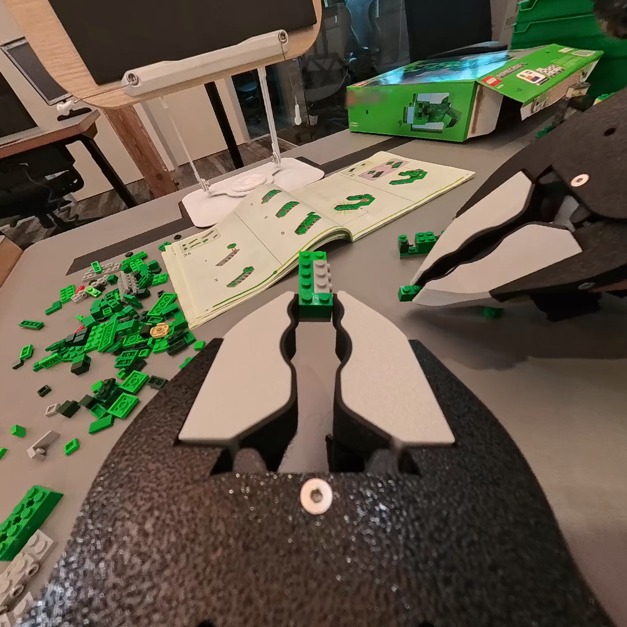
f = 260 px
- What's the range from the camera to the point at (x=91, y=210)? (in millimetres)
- 2750 mm
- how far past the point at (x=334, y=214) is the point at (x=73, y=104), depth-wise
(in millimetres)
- 1655 mm
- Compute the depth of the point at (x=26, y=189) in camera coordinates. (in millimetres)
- 1216 mm
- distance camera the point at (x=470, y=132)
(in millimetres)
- 404 mm
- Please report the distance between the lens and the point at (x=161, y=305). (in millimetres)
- 273 mm
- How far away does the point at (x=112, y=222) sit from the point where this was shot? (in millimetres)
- 474 mm
